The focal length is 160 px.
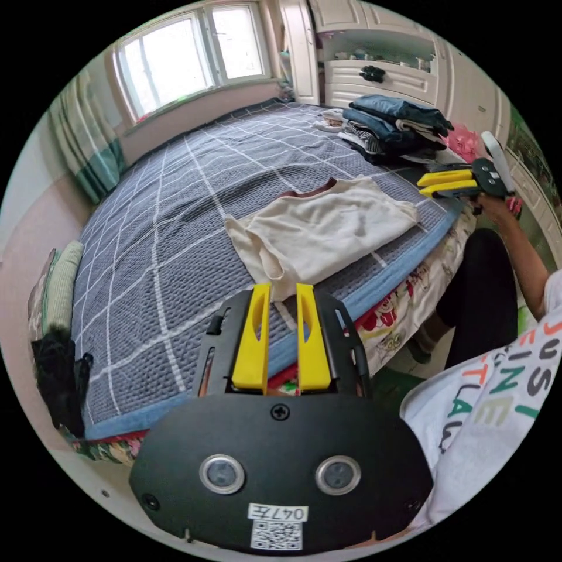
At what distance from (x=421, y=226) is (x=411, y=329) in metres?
0.228

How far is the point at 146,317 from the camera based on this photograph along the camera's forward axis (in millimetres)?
217

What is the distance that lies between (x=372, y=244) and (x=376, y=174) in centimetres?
31.7

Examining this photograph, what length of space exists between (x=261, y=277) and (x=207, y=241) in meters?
0.140

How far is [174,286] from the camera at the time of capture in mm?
244

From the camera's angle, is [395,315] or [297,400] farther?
[395,315]

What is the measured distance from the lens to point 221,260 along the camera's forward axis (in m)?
0.257

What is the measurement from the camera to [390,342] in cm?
19.3

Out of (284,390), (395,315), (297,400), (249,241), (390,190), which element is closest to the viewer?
(297,400)

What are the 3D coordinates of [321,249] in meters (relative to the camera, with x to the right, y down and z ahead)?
(0.060, -0.055, 0.242)

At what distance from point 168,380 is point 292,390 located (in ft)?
0.551

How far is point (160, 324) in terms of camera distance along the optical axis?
8.28 inches

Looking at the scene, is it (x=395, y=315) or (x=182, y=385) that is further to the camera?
(x=395, y=315)

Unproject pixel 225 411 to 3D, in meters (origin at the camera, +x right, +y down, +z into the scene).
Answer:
(-0.020, 0.044, 0.045)

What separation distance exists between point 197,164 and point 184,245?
471 mm

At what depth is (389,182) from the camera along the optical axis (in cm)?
34.6

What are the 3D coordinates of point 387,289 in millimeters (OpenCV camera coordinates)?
(150, 6, 207)

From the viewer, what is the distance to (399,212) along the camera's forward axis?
0.890 feet

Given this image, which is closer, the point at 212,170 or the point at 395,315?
the point at 395,315

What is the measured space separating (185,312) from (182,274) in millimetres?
73

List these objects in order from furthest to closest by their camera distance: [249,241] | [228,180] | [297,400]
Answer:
1. [228,180]
2. [249,241]
3. [297,400]

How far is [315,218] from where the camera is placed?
0.926 ft

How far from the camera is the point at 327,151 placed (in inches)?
17.56
